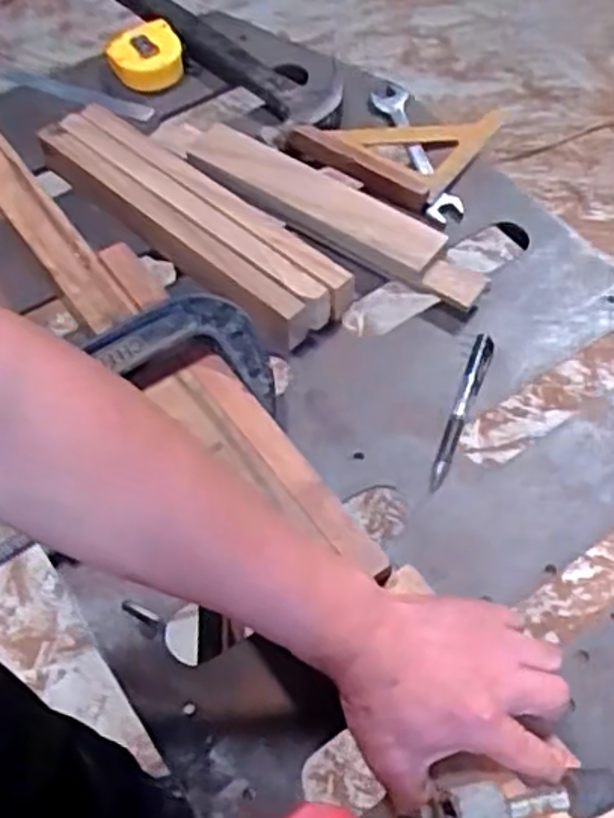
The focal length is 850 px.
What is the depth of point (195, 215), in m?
0.692
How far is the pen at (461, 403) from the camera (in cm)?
64.4
